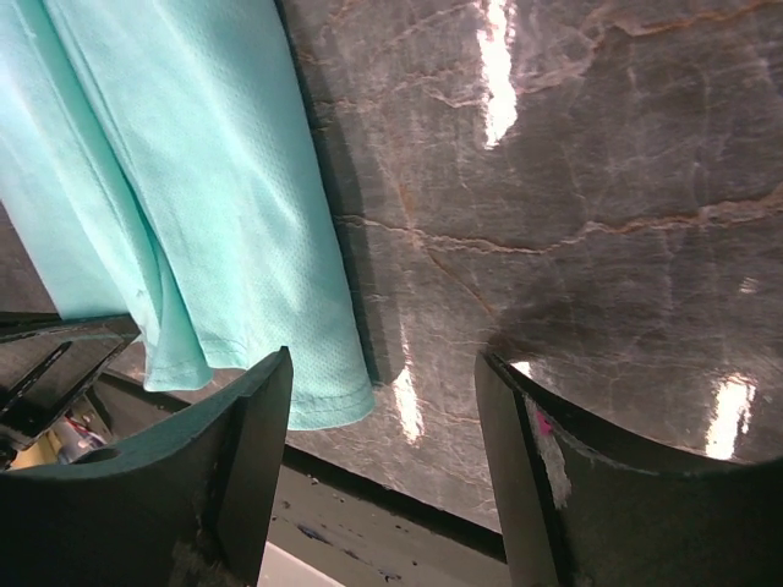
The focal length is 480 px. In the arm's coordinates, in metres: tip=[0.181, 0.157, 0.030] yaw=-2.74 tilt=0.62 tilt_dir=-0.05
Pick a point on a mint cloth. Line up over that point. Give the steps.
Mint cloth: pixel (164, 198)
Where the gripper would land: (416, 326)
Offset right in the picture ≈ -0.106 m
Offset up in the picture ≈ 0.027 m
Picture right, in the arm's axes = (cos(yaw), sin(yaw)) = (cos(-2.74), sin(-2.74)) = (-0.920, -0.391)
Picture up, in the arm's axes = (-sin(yaw), cos(yaw)) = (0.391, -0.920)
Move = offset right · picture right + offset up · picture up = -0.106 · (-0.920, -0.391) + 0.027 · (0.391, -0.920) = (0.108, 0.017) m
Goal = tip + move = (0.181, 0.157) + (0.108, 0.017) = (0.289, 0.174) m
Length of the move = √(0.108² + 0.017²) = 0.109 m
Lined up before moving (within 0.02 m)? 0.109 ≥ 0.02, so no
